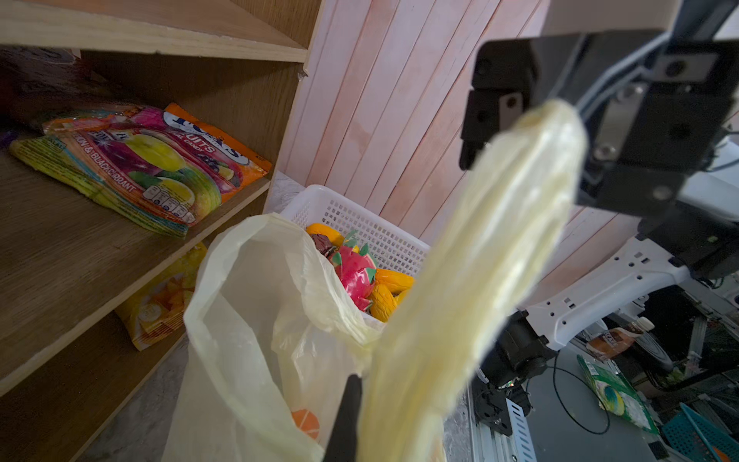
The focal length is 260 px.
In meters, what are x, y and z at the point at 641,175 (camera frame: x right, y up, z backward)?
(0.127, 0.027, -0.117)

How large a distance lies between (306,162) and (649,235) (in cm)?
73.6

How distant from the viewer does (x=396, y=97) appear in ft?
2.11

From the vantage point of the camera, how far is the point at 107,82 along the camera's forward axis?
0.998 feet

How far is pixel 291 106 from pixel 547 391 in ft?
2.39

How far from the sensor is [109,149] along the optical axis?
21.6cm

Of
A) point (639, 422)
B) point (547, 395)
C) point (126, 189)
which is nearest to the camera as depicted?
point (126, 189)

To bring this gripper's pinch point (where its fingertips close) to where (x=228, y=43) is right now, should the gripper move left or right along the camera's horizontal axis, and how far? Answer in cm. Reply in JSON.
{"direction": "left", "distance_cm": 8.1}

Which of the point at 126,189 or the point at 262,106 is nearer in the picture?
the point at 126,189

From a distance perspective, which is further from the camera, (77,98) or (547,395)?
(547,395)

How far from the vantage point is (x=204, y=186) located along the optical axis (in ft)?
0.80

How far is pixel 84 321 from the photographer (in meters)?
0.16

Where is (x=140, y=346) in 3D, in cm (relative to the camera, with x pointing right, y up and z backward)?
(-24.0, -10.9, -28.1)

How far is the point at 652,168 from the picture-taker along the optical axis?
115 millimetres

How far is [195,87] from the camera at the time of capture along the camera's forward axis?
1.007 ft

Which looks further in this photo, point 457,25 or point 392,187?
point 392,187

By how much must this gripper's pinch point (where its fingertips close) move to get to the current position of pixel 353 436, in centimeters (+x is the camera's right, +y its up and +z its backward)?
(-0.1, 0.4, 2.8)

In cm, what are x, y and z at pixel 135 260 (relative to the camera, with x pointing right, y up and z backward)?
(-16.9, -1.5, -19.4)

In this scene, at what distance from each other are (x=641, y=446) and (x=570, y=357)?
195 millimetres

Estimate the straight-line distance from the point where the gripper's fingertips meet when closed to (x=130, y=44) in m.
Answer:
0.16

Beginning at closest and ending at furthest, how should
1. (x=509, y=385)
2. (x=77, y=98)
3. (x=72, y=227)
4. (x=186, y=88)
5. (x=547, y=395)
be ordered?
1. (x=72, y=227)
2. (x=77, y=98)
3. (x=186, y=88)
4. (x=509, y=385)
5. (x=547, y=395)

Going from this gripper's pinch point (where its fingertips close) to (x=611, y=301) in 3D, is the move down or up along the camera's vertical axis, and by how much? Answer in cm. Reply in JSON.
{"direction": "down", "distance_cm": 3.7}

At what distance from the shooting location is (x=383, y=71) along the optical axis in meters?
0.63

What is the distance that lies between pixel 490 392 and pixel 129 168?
0.61 metres

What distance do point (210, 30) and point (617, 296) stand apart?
0.55m

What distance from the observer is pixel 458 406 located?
446 millimetres

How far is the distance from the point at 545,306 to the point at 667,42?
44.4cm
